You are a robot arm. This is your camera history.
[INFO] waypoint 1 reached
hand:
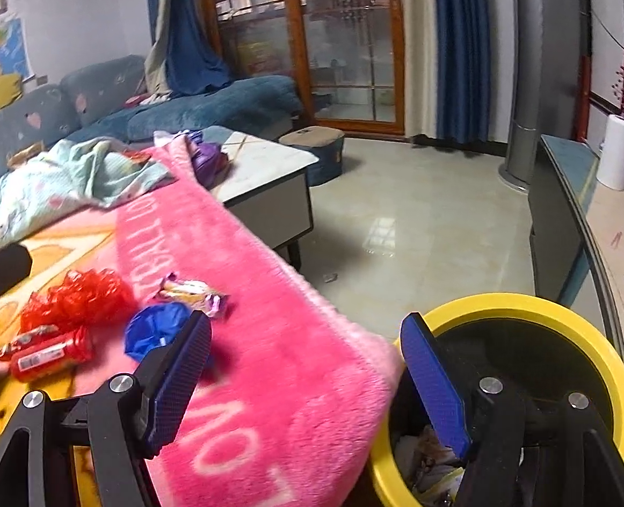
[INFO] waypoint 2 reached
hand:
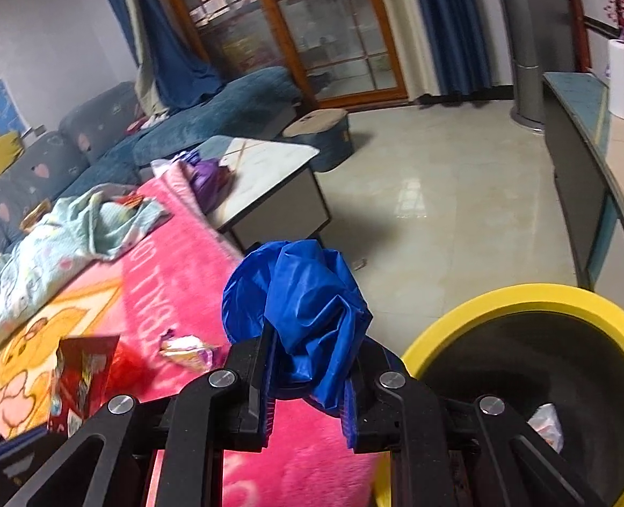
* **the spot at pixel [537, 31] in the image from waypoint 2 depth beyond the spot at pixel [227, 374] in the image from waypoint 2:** 89cm
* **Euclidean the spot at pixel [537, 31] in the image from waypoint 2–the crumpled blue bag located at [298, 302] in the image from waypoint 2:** 169cm
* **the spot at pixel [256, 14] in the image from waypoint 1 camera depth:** 212cm
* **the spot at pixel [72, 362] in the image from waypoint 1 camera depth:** 22cm
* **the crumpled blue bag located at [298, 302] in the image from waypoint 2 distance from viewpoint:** 9cm
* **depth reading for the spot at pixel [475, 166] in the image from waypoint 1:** 174cm
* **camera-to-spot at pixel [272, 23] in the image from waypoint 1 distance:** 213cm
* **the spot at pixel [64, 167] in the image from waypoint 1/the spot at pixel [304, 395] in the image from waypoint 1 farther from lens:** the spot at pixel [64, 167] in the image from waypoint 1
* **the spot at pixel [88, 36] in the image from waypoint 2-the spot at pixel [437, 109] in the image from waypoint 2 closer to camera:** the spot at pixel [437, 109] in the image from waypoint 2
